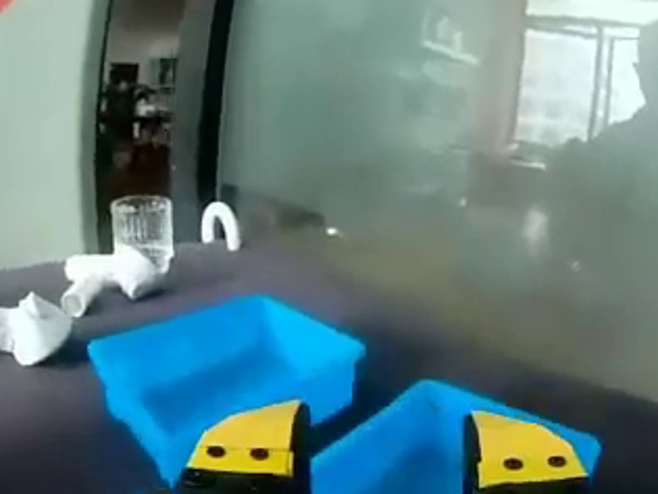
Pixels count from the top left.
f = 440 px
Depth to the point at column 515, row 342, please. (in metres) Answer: 0.418 metres
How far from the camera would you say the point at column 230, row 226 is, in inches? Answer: 25.8 inches
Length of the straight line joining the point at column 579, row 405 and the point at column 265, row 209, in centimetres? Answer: 51.1 centimetres
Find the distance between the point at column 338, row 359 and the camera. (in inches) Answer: 11.4 inches
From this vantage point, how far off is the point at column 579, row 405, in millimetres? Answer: 309 millimetres
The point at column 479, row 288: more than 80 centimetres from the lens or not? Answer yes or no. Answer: No
